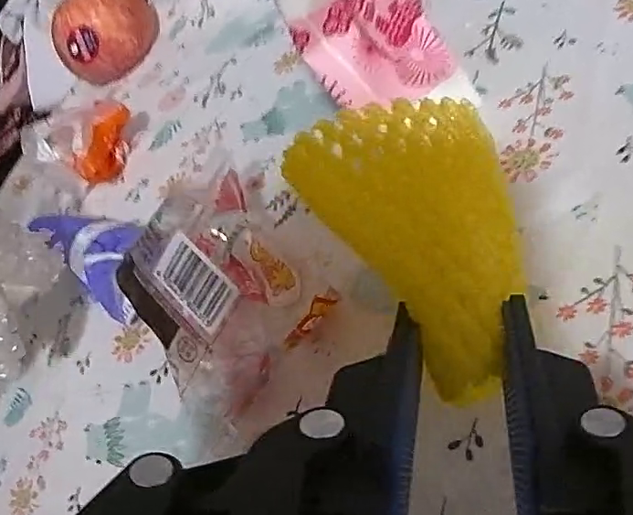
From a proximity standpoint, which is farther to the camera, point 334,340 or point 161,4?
point 161,4

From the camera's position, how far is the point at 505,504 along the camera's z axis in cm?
12.7

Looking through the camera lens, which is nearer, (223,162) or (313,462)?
(313,462)

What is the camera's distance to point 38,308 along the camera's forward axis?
11.22 inches

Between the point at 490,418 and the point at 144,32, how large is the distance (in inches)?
14.78

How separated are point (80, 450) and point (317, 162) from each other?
0.163m

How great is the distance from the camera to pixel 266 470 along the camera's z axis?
7.7 cm

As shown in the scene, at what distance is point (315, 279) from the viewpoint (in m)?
0.201

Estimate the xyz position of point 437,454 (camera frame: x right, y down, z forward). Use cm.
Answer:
(3.0, 5.4, 14.4)

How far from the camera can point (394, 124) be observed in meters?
0.134

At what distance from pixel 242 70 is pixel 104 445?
21.4cm

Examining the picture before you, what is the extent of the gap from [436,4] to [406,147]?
170mm

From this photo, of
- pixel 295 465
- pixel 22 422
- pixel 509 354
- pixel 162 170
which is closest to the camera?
pixel 295 465

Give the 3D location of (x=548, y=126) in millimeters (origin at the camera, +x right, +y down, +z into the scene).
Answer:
(82, -46, 185)

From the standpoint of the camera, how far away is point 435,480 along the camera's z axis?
14.1 centimetres

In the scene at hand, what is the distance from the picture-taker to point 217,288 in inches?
6.39

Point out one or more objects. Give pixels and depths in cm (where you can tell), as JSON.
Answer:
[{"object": "orange wrapper", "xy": [100, 141], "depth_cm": 30.2}, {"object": "yellow foam net sleeve", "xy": [416, 209]}, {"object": "barcode", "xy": [196, 283], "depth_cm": 16.5}]

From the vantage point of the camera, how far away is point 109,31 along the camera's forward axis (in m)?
0.370
